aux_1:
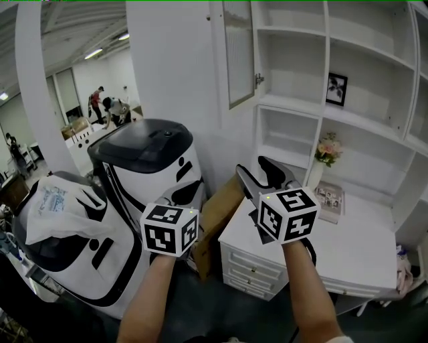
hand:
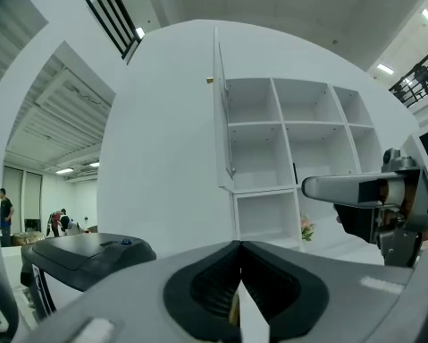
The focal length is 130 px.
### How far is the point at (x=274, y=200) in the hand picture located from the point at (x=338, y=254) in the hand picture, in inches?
24.5 in

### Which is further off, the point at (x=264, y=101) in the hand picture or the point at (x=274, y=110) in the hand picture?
The point at (x=264, y=101) in the hand picture

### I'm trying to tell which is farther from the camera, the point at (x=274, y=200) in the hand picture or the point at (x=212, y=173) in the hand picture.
The point at (x=212, y=173) in the hand picture

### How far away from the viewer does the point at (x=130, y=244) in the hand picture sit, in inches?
19.2 in

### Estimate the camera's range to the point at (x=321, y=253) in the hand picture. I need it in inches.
23.9 in

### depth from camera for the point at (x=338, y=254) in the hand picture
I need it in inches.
22.6 in

